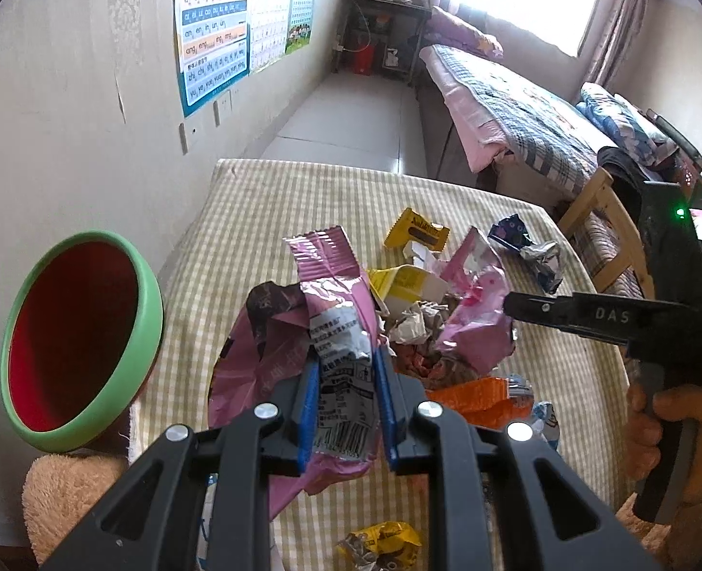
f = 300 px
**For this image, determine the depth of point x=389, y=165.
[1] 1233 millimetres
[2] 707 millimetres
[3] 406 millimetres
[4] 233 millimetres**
1

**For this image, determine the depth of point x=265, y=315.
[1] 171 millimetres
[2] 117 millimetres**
2

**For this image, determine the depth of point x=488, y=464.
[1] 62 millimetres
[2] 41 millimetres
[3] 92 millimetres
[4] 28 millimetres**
1

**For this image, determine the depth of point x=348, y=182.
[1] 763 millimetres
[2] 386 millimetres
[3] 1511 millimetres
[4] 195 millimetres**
2

